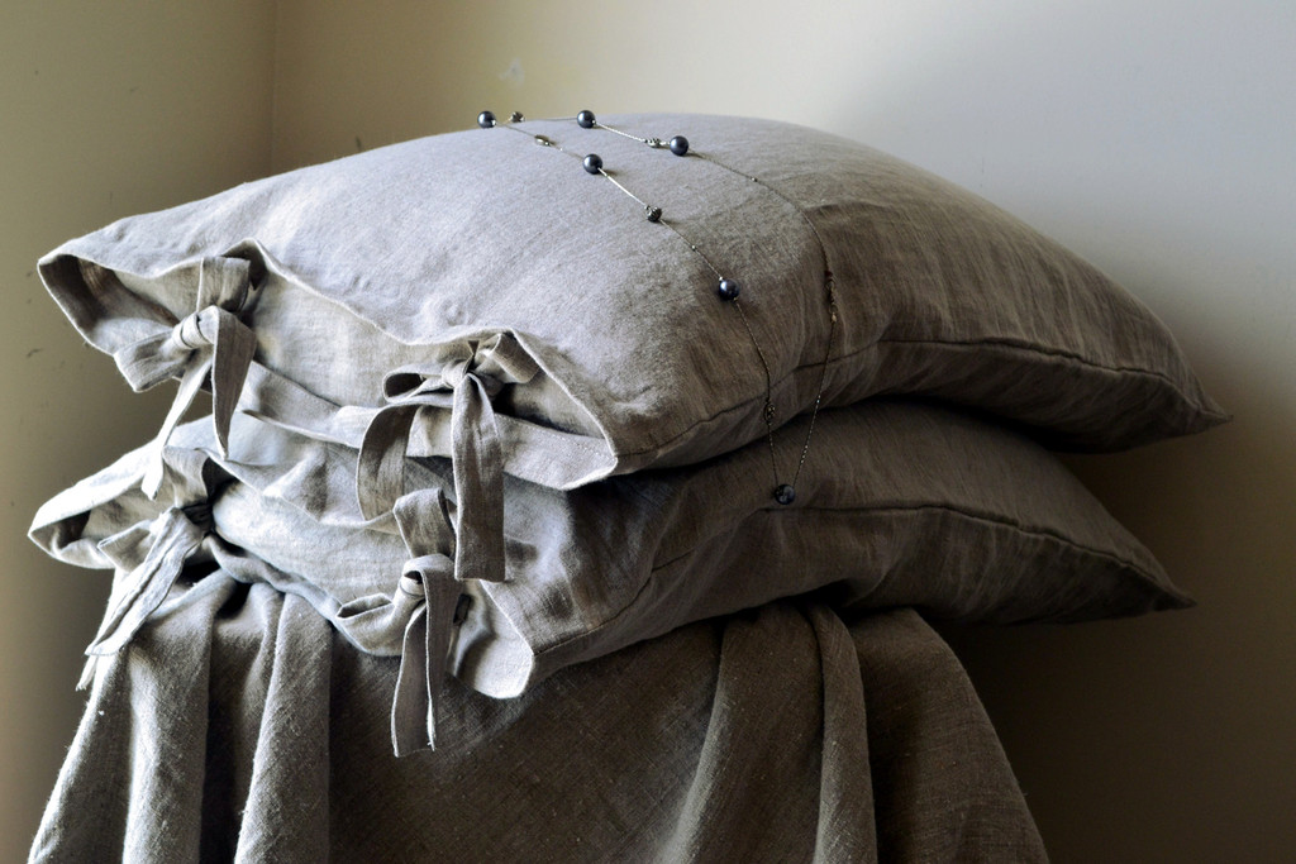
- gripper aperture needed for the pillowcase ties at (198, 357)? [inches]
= 2.9
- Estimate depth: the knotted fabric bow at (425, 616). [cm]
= 93.5
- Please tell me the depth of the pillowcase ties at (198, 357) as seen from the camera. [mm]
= 1059
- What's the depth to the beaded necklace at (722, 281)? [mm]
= 960
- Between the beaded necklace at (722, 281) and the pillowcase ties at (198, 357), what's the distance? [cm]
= 32.8
